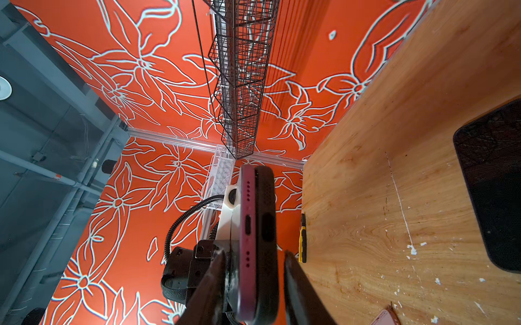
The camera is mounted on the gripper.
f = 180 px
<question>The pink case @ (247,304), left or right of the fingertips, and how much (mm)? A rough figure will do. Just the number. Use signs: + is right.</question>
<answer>-2</answer>
